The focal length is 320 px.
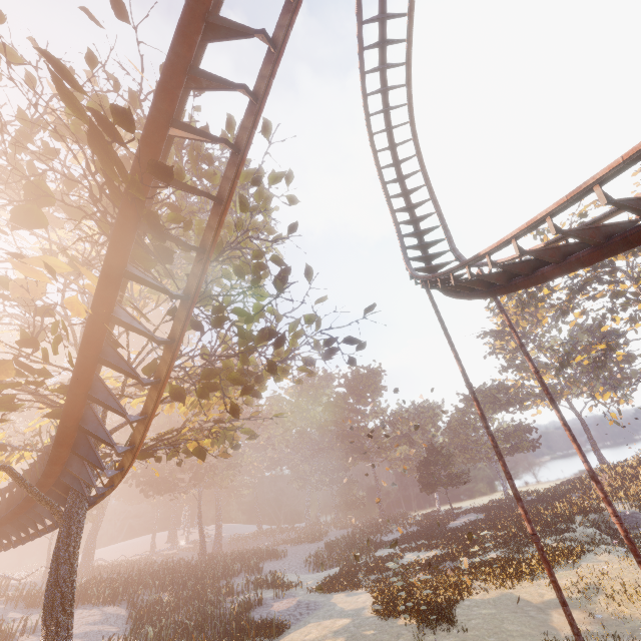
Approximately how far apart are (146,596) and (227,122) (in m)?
34.6

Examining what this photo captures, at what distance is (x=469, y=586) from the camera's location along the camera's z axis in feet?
53.5

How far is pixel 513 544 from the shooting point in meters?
22.4

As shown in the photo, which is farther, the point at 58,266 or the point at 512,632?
the point at 512,632

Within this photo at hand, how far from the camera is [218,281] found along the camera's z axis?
52.6 feet

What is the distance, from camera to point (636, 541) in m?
21.8

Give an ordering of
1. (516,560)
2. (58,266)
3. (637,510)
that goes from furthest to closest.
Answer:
(637,510) > (516,560) > (58,266)

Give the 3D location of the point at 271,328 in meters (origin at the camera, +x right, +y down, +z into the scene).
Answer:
(-1.41, 0.22, 9.33)

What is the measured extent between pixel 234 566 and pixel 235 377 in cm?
3607

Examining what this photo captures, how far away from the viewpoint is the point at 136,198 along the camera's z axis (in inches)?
203

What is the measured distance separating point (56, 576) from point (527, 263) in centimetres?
1329

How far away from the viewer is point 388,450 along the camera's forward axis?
55.7 meters

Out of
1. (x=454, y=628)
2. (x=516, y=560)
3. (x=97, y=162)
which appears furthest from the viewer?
(x=516, y=560)

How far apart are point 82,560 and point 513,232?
60.0 meters

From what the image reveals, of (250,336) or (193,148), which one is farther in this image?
(193,148)

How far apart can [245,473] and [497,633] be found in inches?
2711

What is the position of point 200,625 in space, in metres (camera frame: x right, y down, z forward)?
(-6.75, 17.20, 18.08)

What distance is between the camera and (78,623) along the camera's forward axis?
20.2m

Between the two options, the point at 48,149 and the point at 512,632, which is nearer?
the point at 48,149

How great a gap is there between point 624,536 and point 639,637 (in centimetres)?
744

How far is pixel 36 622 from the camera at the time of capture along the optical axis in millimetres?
18281

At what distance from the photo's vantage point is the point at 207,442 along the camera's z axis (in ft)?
50.0

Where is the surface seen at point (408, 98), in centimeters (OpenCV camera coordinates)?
(419, -1061, 1533)
